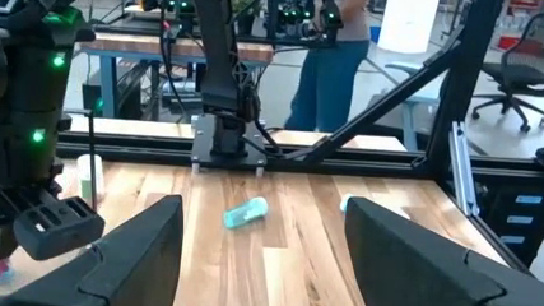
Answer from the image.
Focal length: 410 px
- Which of pixel (465,93) or pixel (256,244) is the shorter distance from the camera?
= pixel (256,244)
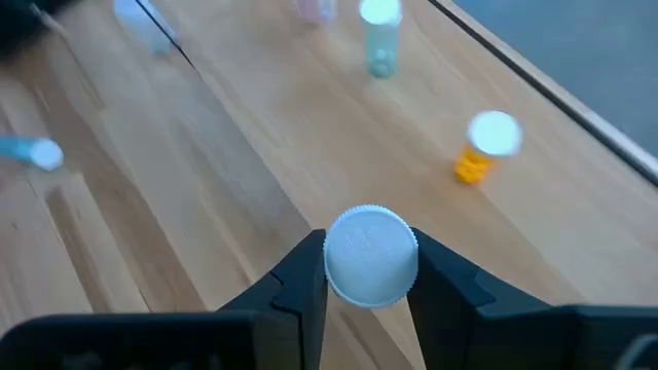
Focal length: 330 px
- Which of pixel (120,177) or pixel (539,202) is the shorter distance from the camera?
= pixel (539,202)
